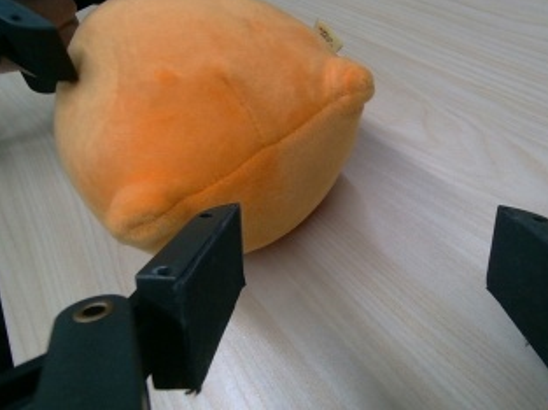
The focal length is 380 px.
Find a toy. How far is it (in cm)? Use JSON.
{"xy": [202, 121], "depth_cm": 13.0}
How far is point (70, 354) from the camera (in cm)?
5.2
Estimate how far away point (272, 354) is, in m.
0.159
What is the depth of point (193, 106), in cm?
13.1
